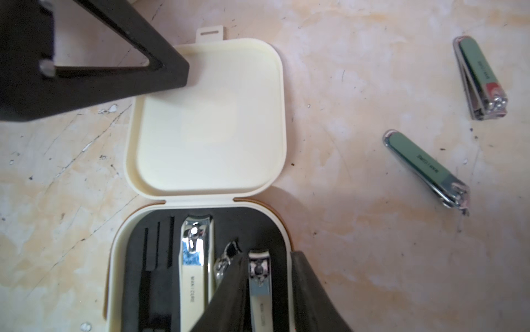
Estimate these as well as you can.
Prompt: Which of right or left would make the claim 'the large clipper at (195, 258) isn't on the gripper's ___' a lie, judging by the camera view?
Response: Left

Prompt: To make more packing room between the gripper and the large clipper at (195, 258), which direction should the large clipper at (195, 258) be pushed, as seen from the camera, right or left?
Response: Left

